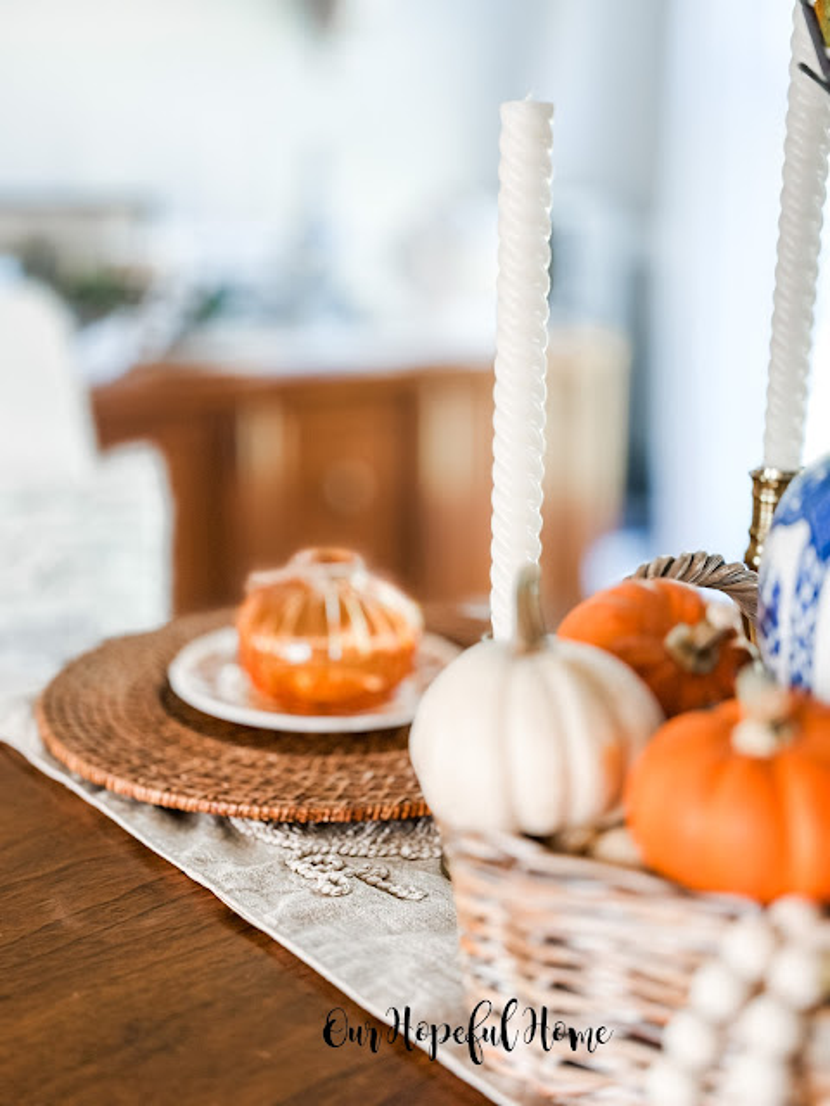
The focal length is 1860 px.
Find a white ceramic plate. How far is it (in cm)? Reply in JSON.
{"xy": [244, 705], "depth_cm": 106.3}
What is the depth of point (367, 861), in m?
0.92
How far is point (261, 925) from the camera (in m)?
0.85
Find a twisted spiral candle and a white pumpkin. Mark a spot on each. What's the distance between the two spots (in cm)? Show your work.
Twisted spiral candle: at (523, 349), depth ≈ 85.9 cm
White pumpkin: at (528, 730), depth ≈ 73.5 cm
Gap across the image ≈ 16.4 cm
Depth gap = 85.9 - 73.5 = 12.4 cm
Distance = sqrt(gap across the image^2 + depth gap^2) = sqrt(16.4^2 + 12.4^2) = 20.6 cm
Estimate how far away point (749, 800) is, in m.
0.70
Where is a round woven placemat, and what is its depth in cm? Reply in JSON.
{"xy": [211, 752], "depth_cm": 101.3}
